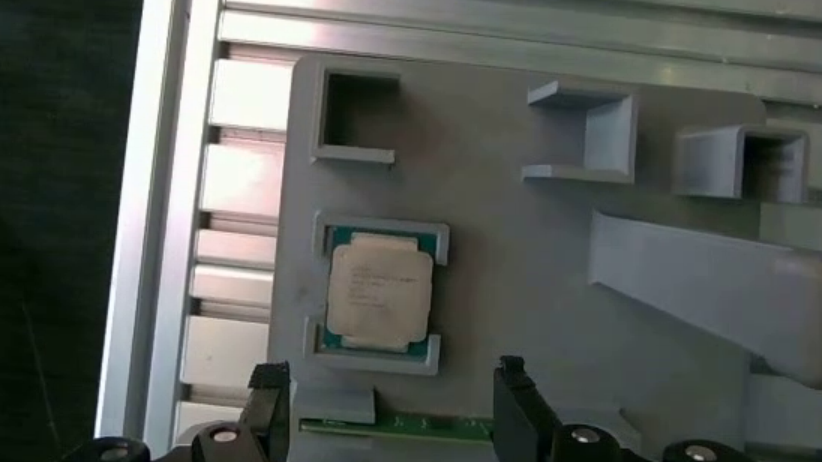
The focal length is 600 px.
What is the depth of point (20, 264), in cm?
112.0
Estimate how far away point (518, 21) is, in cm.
27.9
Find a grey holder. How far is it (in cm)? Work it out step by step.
Position in the image: (737, 161)
Opposite edges: (739, 197), (744, 124)
Apparent span = sqrt((744 - 739)**2 + (197 - 124)**2) = 73 px
Real span ~ 2.9 cm
Depth = focal length * real span / apparent span = 600 * 2.9 / 73 = 23.8 cm
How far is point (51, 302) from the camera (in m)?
1.117
